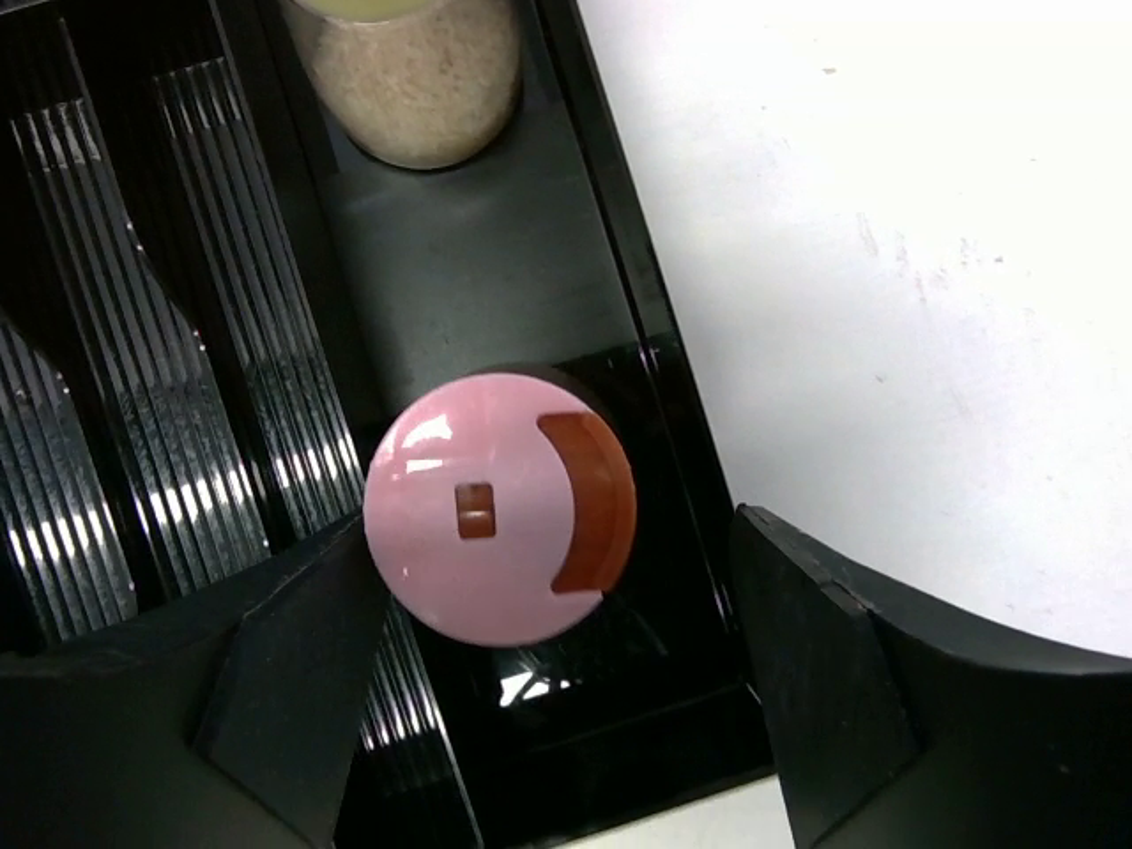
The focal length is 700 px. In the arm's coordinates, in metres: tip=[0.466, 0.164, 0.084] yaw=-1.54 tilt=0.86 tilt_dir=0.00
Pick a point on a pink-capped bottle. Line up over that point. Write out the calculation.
Pink-capped bottle: pixel (496, 531)
Spot straight below the gripper: (559, 519)
Gap right in the image ≈ -0.011 m
Gap up in the image ≈ 0.002 m
Image right, in the arm's axes = (cos(yaw), sin(yaw)) = (cos(-1.54), sin(-1.54)) = (0.031, -1.000)
Image up, in the arm's axes = (-sin(yaw), cos(yaw)) = (1.000, 0.031)
Move = gap right × image right + gap up × image up = -0.011 × (0.031, -1.000) + 0.002 × (1.000, 0.031) = (0.002, 0.011) m
Goal = tip + move = (0.466, 0.164) + (0.002, 0.011) = (0.468, 0.175) m
Length of the move = √(0.002² + 0.011²) = 0.011 m
Lined up before the move (within 0.02 m)? 0.011 < 0.02, so yes
